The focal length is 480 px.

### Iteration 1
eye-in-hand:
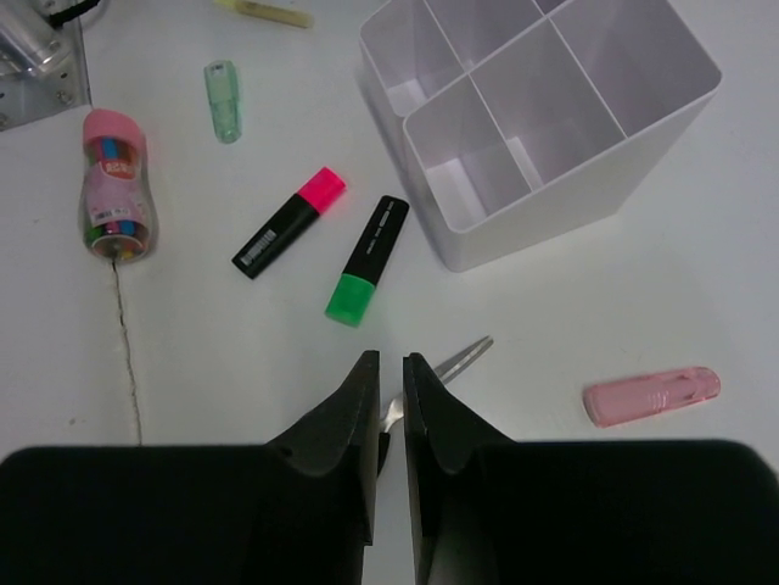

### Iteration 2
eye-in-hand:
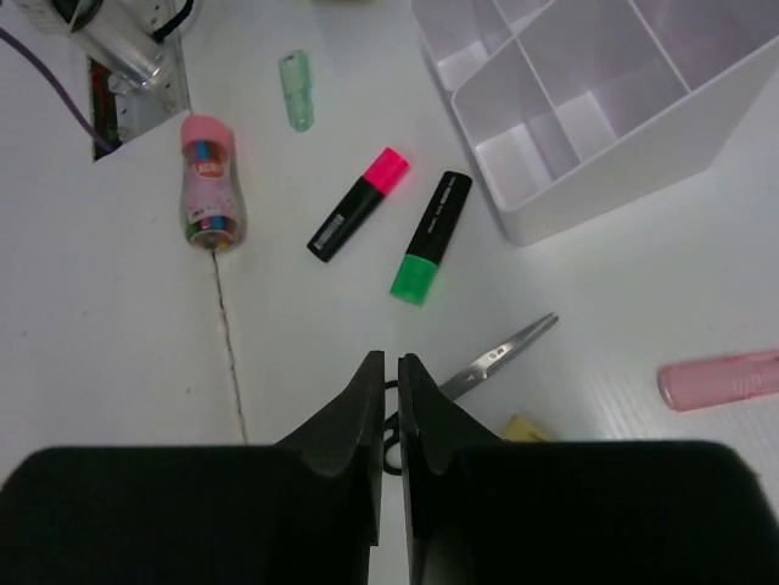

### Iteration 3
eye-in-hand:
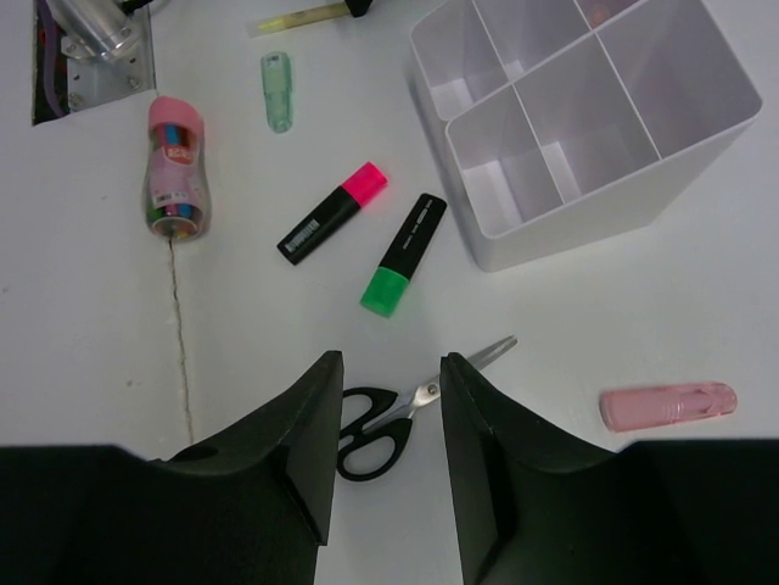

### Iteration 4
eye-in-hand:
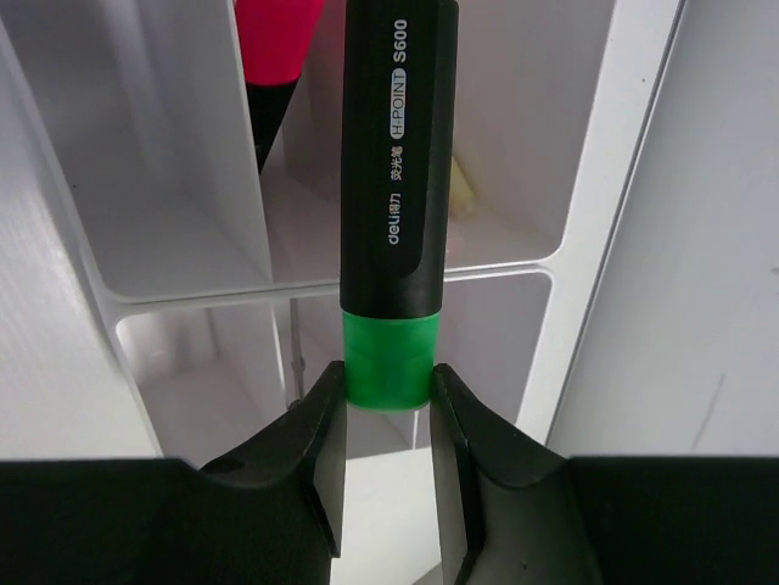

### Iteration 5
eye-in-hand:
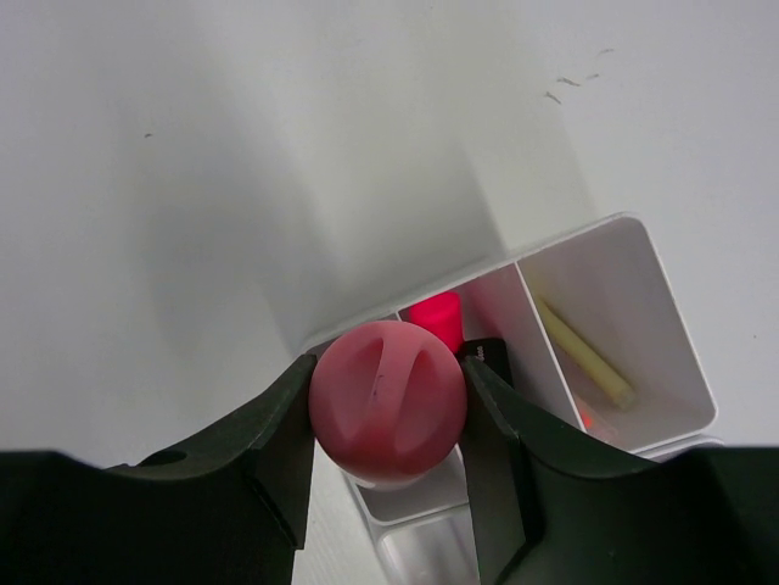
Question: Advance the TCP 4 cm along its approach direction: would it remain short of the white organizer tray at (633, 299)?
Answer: Yes

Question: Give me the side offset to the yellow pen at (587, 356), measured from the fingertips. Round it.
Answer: Right by 10 cm

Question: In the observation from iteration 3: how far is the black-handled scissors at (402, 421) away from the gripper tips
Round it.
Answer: 20 cm

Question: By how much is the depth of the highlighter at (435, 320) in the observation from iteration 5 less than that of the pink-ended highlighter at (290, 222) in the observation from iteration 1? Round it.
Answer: 14 cm

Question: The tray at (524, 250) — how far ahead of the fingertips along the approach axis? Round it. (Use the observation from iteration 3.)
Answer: 16 cm

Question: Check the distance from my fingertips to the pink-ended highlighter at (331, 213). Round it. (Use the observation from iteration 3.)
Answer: 26 cm

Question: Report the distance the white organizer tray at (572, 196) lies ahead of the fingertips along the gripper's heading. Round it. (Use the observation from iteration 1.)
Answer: 16 cm

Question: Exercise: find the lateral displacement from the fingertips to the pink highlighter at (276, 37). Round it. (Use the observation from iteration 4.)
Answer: Left by 3 cm

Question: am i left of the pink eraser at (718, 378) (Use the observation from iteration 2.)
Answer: Yes

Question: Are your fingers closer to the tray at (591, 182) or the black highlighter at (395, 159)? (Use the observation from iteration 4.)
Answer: The black highlighter

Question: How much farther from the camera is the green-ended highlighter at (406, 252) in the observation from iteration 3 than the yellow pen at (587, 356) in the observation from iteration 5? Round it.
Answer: 12 cm

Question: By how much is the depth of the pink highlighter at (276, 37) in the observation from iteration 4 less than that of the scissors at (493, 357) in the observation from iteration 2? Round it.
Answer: 18 cm

